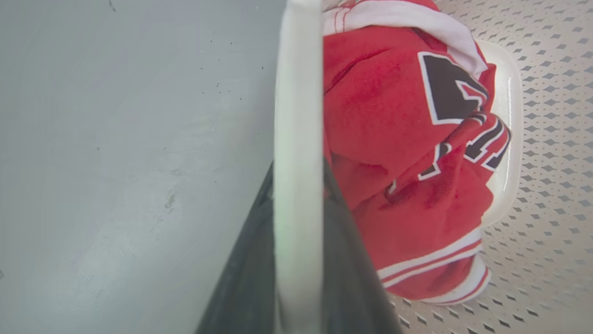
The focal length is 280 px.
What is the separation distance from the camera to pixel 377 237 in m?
0.170

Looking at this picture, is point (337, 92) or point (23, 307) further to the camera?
point (23, 307)

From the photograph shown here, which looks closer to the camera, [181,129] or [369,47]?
[369,47]

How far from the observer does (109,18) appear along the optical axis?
35.8cm

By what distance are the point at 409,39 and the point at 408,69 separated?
0.095 ft

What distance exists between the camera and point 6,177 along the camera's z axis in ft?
1.205

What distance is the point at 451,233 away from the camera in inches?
6.67

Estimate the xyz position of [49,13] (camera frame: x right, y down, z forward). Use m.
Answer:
(-0.329, -0.203, 0.349)

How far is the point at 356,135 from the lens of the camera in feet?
0.525

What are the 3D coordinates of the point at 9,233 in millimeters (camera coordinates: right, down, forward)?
(-382, 89, 370)

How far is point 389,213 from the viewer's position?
6.56 inches

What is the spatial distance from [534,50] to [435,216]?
0.734 ft

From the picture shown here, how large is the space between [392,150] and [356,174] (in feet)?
0.083

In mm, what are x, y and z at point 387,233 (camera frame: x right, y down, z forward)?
(55, 40, 170)

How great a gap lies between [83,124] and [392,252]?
0.410 m

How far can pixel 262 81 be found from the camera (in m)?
0.376

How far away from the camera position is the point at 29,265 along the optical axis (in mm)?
373

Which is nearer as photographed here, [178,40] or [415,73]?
[415,73]

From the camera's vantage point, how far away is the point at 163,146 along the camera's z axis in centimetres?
37.2

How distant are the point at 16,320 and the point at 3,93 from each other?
1.005 feet

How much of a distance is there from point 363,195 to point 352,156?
0.078ft
